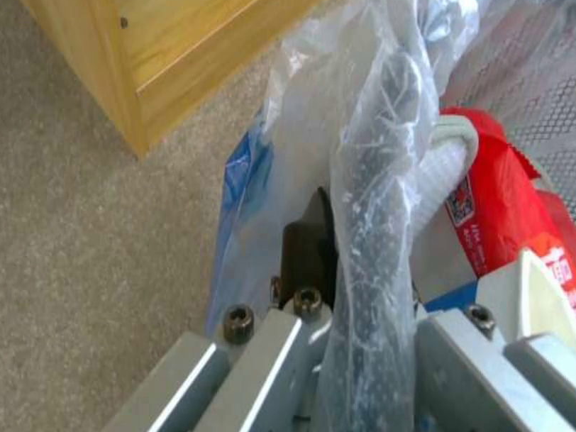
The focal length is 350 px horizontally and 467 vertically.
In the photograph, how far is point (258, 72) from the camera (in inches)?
21.31

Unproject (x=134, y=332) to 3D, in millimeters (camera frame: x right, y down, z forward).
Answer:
(-176, 100, 400)

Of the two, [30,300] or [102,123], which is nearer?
[30,300]

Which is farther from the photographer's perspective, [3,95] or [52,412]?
[3,95]

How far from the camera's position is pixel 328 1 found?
0.601m

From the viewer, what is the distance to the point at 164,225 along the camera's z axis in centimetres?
44.4

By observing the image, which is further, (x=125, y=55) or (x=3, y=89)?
(x=3, y=89)

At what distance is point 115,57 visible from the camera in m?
0.357

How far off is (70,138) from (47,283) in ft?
0.481

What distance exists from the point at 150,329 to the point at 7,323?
14.8 centimetres

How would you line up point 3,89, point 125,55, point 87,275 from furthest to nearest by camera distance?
point 3,89, point 87,275, point 125,55

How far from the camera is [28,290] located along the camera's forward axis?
1.298 ft

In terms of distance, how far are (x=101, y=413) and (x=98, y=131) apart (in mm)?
268

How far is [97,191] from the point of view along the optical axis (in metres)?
0.444

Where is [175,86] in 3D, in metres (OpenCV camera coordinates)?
(-0.142, -0.122, 0.440)

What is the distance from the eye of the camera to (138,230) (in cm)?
43.7

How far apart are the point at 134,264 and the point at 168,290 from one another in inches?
1.88

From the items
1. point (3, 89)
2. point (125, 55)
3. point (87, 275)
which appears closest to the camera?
point (125, 55)

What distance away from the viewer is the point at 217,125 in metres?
0.502

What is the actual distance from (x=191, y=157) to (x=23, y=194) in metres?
0.201

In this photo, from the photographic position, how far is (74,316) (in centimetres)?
39.5

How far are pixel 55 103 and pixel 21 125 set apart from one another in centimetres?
4.5

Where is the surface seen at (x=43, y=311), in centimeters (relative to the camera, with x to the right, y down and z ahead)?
(-27.3, 8.0, 39.1)
